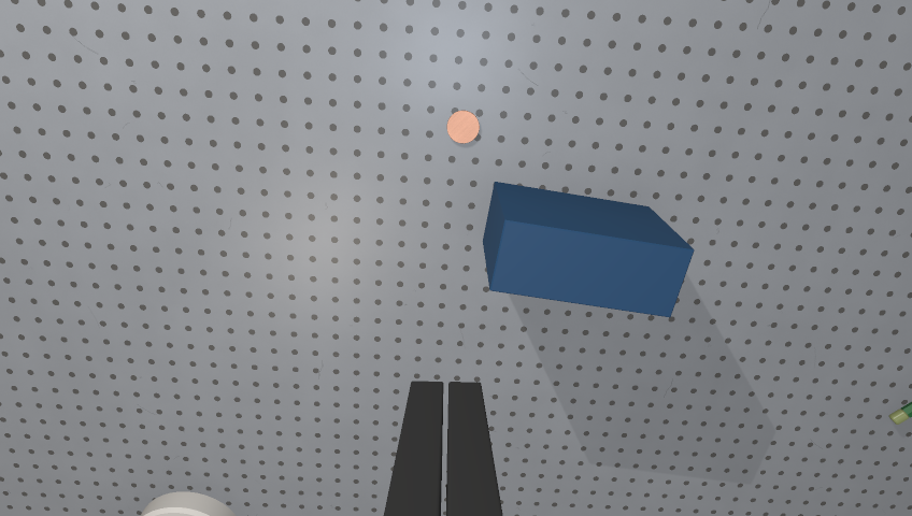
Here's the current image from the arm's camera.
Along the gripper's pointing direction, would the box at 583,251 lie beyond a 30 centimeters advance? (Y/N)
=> N
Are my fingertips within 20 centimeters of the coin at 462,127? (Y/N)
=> N
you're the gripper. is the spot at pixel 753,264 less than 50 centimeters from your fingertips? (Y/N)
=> Y
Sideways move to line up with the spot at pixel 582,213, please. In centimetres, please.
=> 8.1 centimeters right
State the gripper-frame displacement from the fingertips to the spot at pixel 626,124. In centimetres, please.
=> 11.5 centimeters right, 0.1 centimeters up, 29.4 centimeters forward
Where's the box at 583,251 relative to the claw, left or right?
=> right
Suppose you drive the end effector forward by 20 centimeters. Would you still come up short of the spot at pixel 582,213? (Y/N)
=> Y
